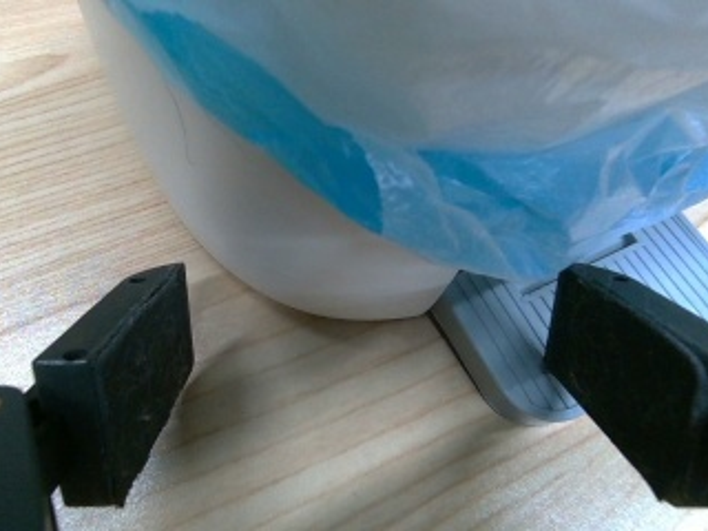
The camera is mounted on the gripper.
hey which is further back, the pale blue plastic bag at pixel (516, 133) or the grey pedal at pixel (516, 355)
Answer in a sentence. The grey pedal is the farther one.
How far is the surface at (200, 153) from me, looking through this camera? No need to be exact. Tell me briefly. 73mm, roughly.
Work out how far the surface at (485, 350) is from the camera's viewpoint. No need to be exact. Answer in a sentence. The camera is 109mm from the surface at (485, 350).
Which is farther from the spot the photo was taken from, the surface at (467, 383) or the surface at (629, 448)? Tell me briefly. Farther: the surface at (467, 383)
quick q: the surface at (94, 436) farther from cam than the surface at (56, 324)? Nope
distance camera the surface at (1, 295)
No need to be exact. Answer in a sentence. I'd estimate 107mm.
